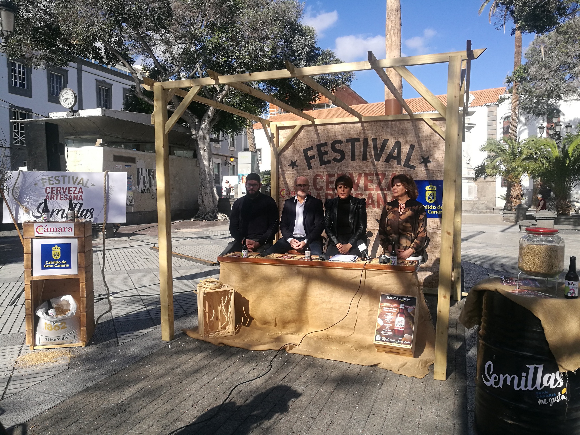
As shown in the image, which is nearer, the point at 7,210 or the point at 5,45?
the point at 7,210

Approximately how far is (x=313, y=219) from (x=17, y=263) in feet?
24.6

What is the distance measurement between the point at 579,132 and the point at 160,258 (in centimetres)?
2240

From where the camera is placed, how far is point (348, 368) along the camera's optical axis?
157 inches

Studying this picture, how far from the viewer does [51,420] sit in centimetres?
304

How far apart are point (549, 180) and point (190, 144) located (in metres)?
17.6

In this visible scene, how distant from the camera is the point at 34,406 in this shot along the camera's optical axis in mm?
3240

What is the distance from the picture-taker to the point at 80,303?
14.7 feet

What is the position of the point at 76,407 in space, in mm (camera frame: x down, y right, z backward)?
(1429, -1609, -3223)

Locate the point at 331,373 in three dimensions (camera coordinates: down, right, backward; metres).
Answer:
(1.41, 0.38, -3.86)

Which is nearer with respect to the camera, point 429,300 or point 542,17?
point 429,300

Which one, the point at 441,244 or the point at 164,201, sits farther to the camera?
the point at 164,201

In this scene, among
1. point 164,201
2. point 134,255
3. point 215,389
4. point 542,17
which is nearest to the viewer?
point 215,389

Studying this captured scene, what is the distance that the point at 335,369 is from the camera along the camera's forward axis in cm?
394

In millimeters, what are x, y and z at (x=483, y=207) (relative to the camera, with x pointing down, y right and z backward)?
(-655, 12154, -26812)

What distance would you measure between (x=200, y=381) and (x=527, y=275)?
8.94 feet

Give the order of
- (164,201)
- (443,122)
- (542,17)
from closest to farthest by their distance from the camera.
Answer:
1. (164,201)
2. (443,122)
3. (542,17)

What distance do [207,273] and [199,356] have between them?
167 inches

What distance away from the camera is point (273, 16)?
60.0 feet

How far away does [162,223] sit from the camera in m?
4.72

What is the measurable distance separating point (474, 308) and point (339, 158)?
172 inches

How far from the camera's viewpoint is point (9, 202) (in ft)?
15.6

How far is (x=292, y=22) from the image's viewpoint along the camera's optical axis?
1945cm
